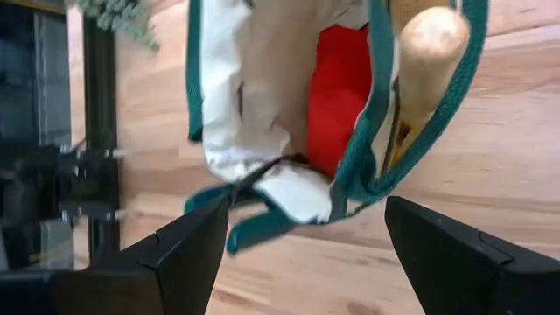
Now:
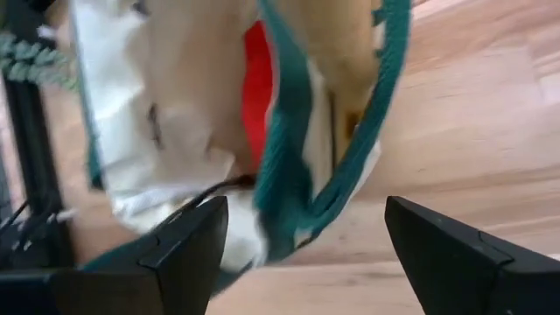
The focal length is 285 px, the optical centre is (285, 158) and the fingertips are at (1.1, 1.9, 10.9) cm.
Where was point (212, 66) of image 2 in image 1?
[288, 57]
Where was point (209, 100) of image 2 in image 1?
[280, 85]
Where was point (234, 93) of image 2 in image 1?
[300, 83]
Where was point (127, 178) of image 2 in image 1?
[217, 136]
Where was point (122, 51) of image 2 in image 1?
[230, 35]
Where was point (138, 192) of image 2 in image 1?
[223, 149]
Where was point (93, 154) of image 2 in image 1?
[199, 113]
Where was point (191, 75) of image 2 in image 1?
[271, 62]
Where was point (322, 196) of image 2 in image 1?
[379, 182]
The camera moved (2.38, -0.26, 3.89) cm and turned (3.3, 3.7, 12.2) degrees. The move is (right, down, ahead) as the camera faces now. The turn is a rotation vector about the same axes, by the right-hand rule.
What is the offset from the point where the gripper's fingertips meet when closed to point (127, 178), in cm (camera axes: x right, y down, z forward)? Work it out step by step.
Match in image 1: (217, 136)
Lens distortion: small
Corrected for the turn = (217, 136) rotated by (-3.3, -3.7, -12.2) degrees = (196, 169)
Disparity in x = 196 - 127 = 69 px
Pixels from centre = 196 - 285 = -89 px
Depth = (focal length * move right - pixels from centre * move ahead) / disparity = (285 * 2.38 - (-89) * 3.89) / 69 = (678.3 - (-346.21)) / 69 = 1024.51 / 69 = 14.8 cm
Right of the camera = (x - centre x) * depth / focal length = (127 - 285) * 14.8 / 285 = -8.2 cm
Down from the camera = (y - centre y) * depth / focal length = (178 - 158) * 14.8 / 285 = 1.0 cm
Offset = (right, down, depth) - fingertips = (-8.2, 1.0, 14.8) - (1.1, 1.9, 10.9) = (-9.3, -0.9, 3.9) cm
Between the fingers? no
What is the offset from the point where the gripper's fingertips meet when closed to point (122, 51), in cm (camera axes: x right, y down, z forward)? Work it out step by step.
Match in image 1: (230, 35)
Lens distortion: small
Corrected for the turn = (230, 35) rotated by (-3.3, -3.7, -12.2) degrees = (189, 68)
Disparity in x = 189 - 122 = 67 px
Pixels from centre = 189 - 285 = -96 px
Depth = (focal length * move right - pixels from centre * move ahead) / disparity = (285 * 2.38 - (-96) * 3.89) / 67 = (678.3 - (-373.44)) / 67 = 1051.74 / 67 = 15.7 cm
Right of the camera ~ -9.1 cm
Down from the camera ~ -6.0 cm
Offset = (right, down, depth) - fingertips = (-9.1, -6.0, 15.7) - (1.1, 1.9, 10.9) = (-10.2, -7.9, 4.8) cm
Between the fingers? no
